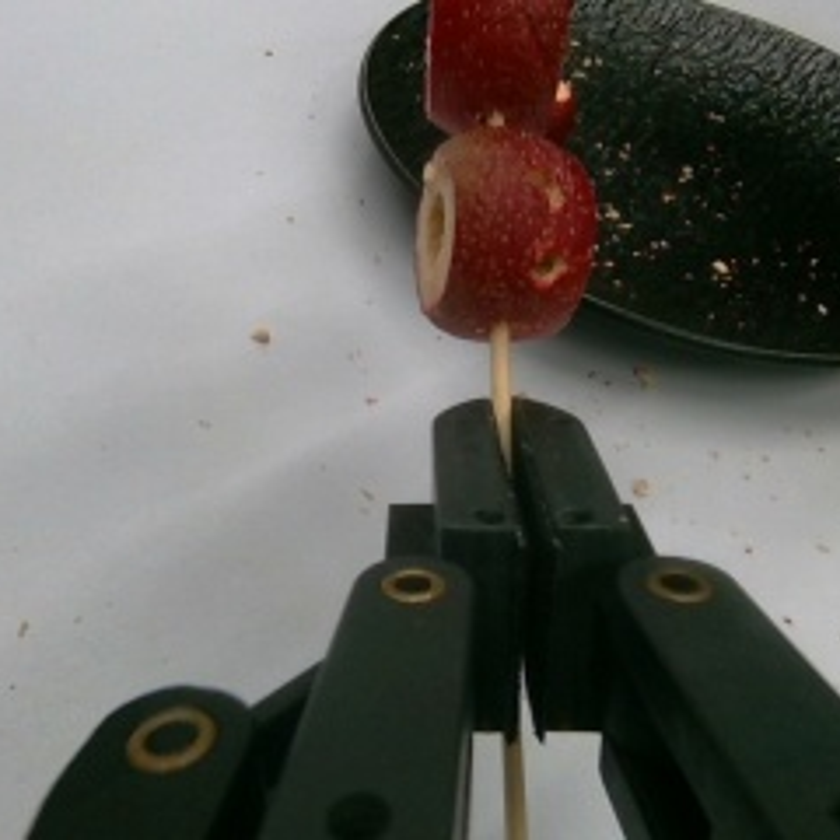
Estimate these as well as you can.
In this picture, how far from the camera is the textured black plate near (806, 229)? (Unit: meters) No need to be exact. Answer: around 0.24 meters
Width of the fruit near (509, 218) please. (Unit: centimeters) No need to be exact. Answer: around 2 centimeters
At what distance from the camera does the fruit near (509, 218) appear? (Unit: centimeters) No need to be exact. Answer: around 8 centimeters
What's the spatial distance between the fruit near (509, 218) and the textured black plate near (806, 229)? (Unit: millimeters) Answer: around 193 millimeters
